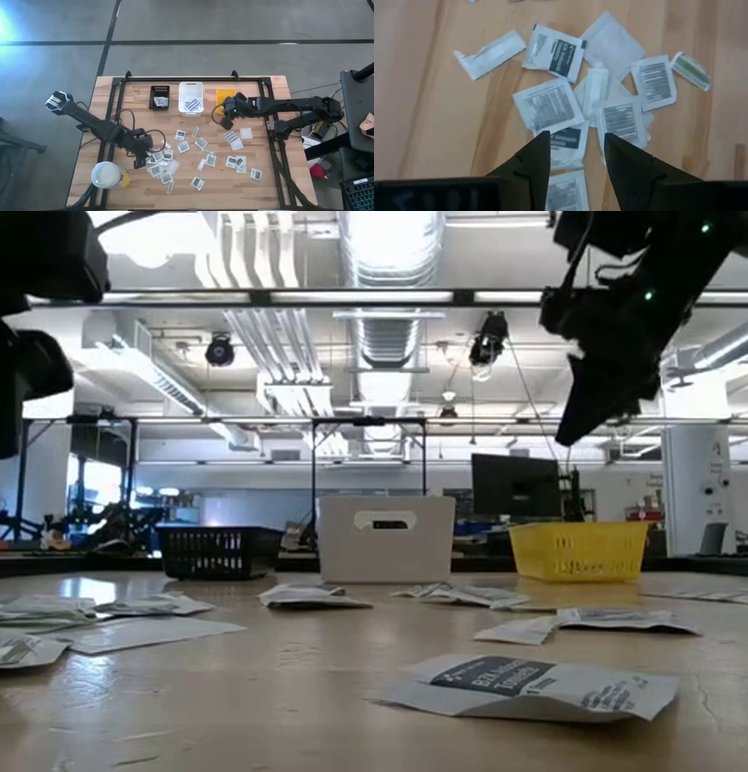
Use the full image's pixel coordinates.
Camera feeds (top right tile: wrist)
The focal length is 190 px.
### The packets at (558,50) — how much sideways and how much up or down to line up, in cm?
Left by 1.5 cm, then up by 4.3 cm.

